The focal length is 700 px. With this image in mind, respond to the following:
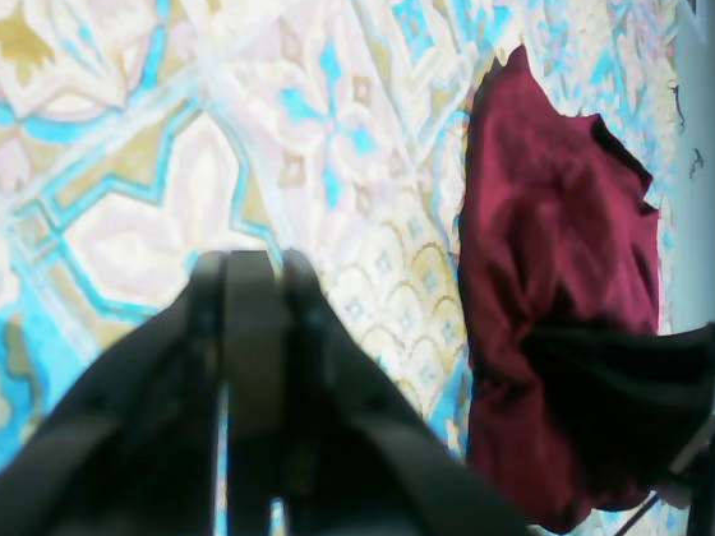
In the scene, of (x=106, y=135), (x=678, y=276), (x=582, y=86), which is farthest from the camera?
(x=678, y=276)

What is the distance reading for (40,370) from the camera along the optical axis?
15.3 cm

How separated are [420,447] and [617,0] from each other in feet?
2.021

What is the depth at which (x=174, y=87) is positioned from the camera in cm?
19.8

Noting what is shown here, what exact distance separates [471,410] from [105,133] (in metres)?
0.228

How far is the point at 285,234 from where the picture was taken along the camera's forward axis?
0.772ft

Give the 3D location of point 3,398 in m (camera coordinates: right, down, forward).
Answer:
(-0.080, 0.029, 0.144)

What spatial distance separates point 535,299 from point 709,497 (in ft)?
0.394

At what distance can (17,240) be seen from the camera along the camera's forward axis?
15.2cm

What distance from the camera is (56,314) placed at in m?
0.159

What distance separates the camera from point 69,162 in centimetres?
16.6

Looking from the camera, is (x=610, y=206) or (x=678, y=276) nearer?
(x=610, y=206)

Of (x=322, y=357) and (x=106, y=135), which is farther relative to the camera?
(x=106, y=135)

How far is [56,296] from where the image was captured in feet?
0.523

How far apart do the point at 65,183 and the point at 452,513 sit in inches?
5.24

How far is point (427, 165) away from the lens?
32.6 centimetres

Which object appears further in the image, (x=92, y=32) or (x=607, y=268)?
(x=607, y=268)

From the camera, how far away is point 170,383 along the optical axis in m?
0.088

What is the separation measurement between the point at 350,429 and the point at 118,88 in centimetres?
13.4

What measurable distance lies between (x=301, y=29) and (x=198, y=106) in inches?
2.61

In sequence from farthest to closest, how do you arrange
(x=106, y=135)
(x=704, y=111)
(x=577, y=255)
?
(x=704, y=111)
(x=577, y=255)
(x=106, y=135)

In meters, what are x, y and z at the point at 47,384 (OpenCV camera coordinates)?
(-0.074, 0.028, 0.154)

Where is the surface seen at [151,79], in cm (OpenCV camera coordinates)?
(-5.8, -5.2, 19.2)
